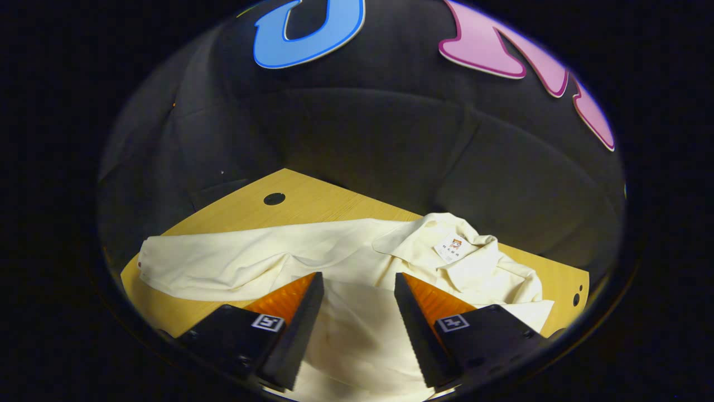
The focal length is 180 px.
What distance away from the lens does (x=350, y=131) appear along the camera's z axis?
11.60 inches

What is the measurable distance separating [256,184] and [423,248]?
0.47 m

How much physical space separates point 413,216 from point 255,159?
0.43 m

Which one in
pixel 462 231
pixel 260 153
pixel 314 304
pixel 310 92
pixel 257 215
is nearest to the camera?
pixel 314 304

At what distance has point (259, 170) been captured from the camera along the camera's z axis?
1.419ft

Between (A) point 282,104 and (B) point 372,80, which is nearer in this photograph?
(B) point 372,80

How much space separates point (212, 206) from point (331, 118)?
1.396 ft

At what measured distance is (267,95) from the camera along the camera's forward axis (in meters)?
0.28

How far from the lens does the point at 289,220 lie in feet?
1.14

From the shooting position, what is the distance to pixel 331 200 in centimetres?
40.6

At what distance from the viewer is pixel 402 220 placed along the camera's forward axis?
0.35 m

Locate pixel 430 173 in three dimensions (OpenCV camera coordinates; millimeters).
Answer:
(122, -62, 282)

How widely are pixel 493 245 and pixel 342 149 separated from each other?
0.36m

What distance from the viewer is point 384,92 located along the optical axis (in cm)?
21.2

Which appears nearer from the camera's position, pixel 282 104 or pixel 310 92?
pixel 310 92

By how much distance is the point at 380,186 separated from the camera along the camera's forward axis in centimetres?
36.8

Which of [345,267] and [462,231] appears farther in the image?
[462,231]

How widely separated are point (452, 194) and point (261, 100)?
0.46m

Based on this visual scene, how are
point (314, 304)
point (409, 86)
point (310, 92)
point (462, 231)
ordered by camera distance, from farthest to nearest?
point (462, 231) > point (310, 92) > point (409, 86) > point (314, 304)

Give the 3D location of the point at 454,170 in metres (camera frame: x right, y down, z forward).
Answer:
(0.154, -0.064, 0.252)

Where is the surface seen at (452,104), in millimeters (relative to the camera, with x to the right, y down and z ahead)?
(126, -153, 178)

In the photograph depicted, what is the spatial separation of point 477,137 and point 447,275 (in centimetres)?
22.9

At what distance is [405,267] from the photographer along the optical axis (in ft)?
0.76
